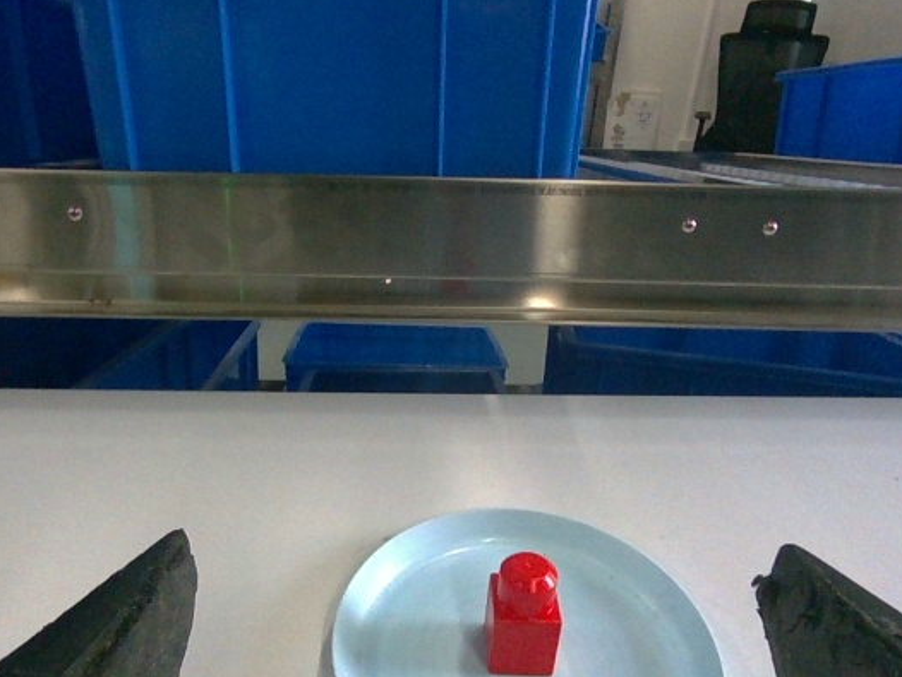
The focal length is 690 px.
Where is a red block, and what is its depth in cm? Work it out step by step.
Pixel: (523, 616)
Opposite edges: (523, 552), (523, 674)
Apparent size = 674 - 552 = 122 px
Physical size: about 5.9 cm
Distance from the camera = focal length * physical size / apparent size = 690 * 5.9 / 122 = 33.4 cm
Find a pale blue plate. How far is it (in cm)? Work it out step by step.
Pixel: (405, 664)
Opposite edges: (331, 654), (719, 654)
Apparent size = 719 - 331 = 388 px
Physical size: about 18.2 cm
Distance from the camera = focal length * physical size / apparent size = 690 * 18.2 / 388 = 32.4 cm
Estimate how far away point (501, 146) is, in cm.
43.8
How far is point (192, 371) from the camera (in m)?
1.01
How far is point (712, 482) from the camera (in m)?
0.47
